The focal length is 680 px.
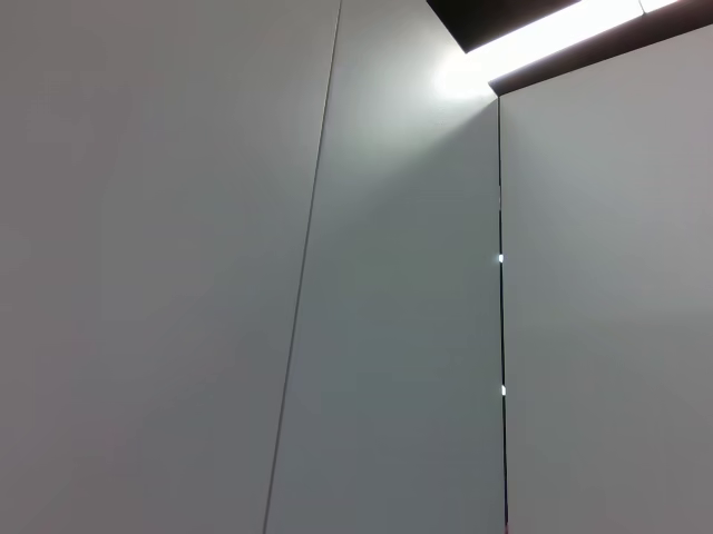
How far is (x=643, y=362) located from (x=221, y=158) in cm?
54.2

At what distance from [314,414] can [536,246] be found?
0.494 metres

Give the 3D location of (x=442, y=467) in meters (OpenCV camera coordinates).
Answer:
(0.102, 0.216, 0.742)

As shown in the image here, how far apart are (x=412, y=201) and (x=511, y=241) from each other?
0.812 ft

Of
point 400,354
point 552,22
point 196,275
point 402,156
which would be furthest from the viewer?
point 552,22

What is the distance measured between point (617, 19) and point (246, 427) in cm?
234.6

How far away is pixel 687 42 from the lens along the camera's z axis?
89.5cm

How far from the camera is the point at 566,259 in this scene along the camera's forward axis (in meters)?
0.908

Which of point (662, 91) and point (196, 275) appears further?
point (662, 91)

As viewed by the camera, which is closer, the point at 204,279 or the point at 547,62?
the point at 204,279

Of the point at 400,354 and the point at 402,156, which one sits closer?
the point at 400,354

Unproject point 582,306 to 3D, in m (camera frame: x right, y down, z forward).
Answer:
(0.296, 0.047, 0.868)

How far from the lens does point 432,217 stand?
834 millimetres

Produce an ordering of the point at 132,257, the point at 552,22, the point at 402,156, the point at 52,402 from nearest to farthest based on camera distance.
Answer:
the point at 52,402 < the point at 132,257 < the point at 402,156 < the point at 552,22

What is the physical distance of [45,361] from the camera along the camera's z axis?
39.4cm

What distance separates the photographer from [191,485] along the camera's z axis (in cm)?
46.2

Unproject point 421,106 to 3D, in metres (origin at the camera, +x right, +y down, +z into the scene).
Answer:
(0.092, -0.207, 0.859)

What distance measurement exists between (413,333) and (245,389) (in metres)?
0.272

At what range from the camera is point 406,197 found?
787 mm

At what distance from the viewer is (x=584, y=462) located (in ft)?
2.611

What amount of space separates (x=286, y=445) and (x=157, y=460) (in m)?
0.128

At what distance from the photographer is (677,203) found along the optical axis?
826mm

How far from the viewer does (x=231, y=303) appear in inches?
20.62
